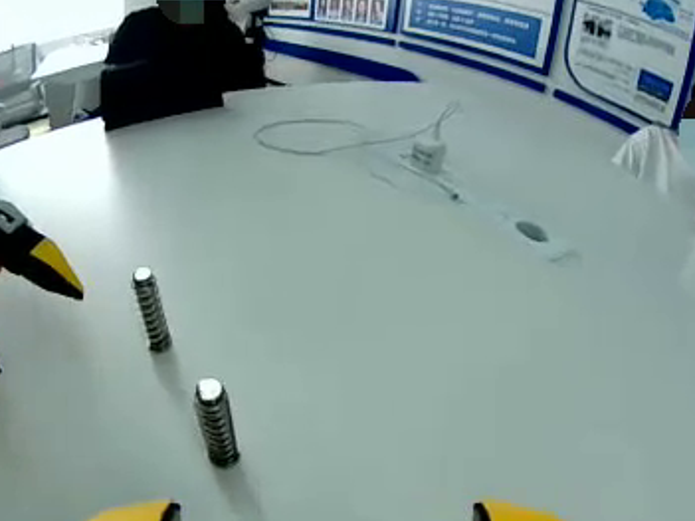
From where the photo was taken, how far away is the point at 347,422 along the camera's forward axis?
0.712 ft

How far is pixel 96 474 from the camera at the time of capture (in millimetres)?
166

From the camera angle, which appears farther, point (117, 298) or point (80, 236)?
point (80, 236)

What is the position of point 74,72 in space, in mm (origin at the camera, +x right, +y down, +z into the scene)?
(-1293, -964, 1556)

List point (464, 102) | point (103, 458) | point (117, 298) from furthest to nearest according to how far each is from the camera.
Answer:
point (464, 102) > point (117, 298) > point (103, 458)

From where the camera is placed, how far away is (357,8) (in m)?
2.880

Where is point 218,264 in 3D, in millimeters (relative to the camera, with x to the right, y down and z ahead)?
(-103, 2, 325)

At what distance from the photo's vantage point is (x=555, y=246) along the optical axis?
0.417 meters

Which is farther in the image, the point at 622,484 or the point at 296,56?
the point at 296,56

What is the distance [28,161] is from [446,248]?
2.059ft

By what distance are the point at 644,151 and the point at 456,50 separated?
1724 millimetres

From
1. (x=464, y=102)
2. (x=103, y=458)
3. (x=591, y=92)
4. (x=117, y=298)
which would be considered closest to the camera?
(x=103, y=458)

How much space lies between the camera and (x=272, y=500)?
0.571 feet

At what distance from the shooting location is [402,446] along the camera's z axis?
20.7cm

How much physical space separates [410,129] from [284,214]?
38.7 centimetres

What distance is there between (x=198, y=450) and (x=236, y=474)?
0.025 m

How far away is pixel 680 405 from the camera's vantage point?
0.243 m

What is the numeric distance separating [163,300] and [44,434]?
5.20 inches

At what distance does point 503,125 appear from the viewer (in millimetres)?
846

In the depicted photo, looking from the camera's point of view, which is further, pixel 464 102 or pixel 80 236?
pixel 464 102

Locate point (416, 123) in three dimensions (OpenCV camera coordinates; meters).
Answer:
(0.127, -0.252, 0.730)

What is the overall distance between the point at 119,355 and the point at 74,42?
4279mm

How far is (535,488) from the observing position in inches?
7.44
